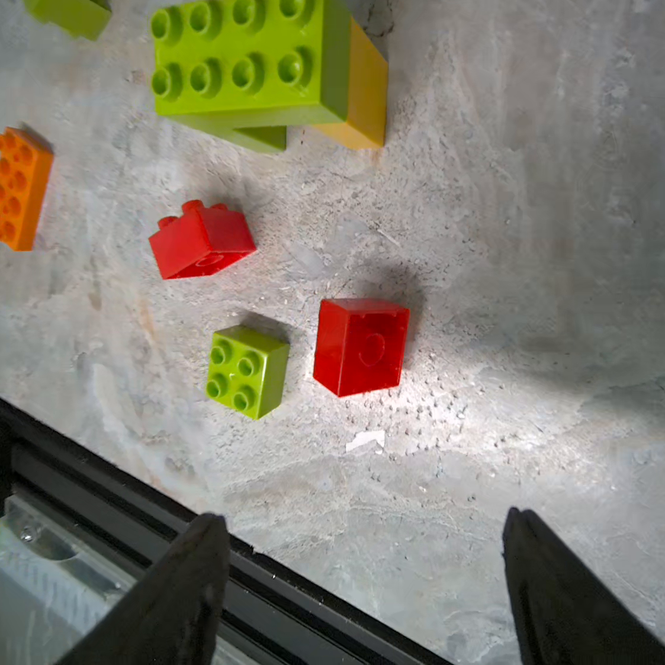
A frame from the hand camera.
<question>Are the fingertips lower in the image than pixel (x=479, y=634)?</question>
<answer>no</answer>
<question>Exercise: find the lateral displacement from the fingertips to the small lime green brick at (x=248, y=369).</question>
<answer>left: 0.051 meters</answer>
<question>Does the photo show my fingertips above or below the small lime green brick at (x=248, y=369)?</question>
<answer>below</answer>
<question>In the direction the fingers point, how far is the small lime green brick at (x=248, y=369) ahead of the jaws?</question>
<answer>approximately 0.087 meters</answer>
